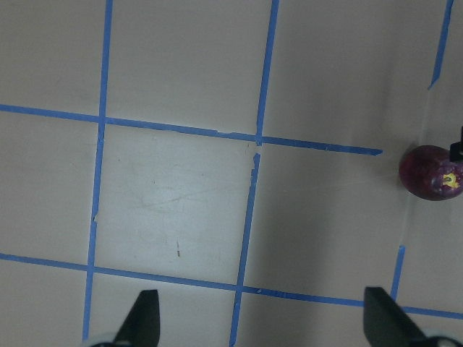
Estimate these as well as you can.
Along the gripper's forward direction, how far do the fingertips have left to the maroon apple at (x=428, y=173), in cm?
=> 27.9
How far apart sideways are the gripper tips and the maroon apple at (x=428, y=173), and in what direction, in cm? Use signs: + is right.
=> +23.7
